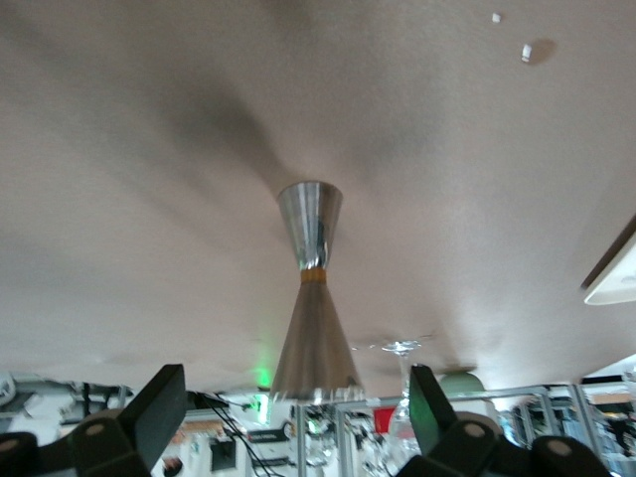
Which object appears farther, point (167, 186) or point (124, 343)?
point (124, 343)

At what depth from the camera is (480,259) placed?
0.34 meters

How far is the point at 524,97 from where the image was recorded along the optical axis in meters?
0.17

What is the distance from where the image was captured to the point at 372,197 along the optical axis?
0.24 m

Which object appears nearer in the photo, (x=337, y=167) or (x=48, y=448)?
(x=48, y=448)

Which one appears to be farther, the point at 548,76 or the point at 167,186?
the point at 167,186

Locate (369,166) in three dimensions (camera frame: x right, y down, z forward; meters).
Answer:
(0.026, -0.041, 0.209)

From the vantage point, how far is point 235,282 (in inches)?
13.90

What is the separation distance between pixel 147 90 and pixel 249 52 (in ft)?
0.15

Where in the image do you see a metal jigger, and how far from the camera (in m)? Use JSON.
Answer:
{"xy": [313, 299], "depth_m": 0.200}

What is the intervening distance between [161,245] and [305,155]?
143 mm

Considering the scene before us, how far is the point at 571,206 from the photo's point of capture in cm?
26.0

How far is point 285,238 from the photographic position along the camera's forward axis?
0.28 metres

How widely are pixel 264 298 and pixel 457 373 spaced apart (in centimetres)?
83.6

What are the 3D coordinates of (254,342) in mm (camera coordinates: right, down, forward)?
(-100, 150, 580)

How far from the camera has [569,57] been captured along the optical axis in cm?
15.2

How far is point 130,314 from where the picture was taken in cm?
42.3

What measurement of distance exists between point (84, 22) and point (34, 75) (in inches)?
1.42
